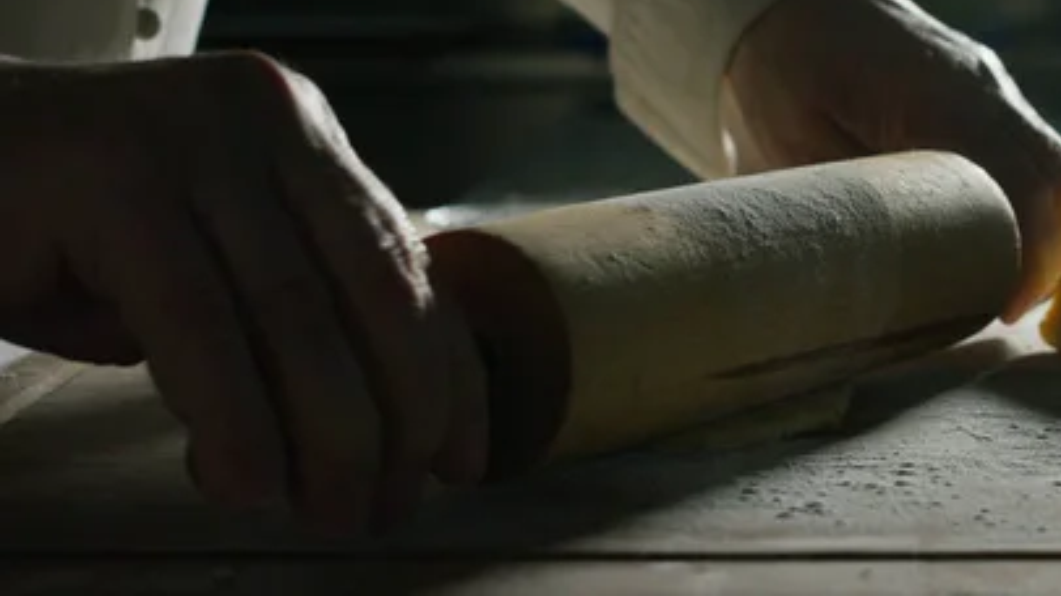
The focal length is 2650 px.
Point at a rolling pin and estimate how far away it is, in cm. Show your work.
Position in the image: (719, 294)
Edges: (484, 346), (1017, 231)
Apparent size = sqrt((1017 - 484)^2 + (346 - 231)^2) = 545 px
Actual size ≈ 16.1 cm
Distance from the camera = focal length * actual size / apparent size = 2650 * 16.1 / 545 = 78.3 cm
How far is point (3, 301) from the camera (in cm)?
66.4
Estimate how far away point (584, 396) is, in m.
0.732
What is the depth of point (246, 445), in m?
0.643
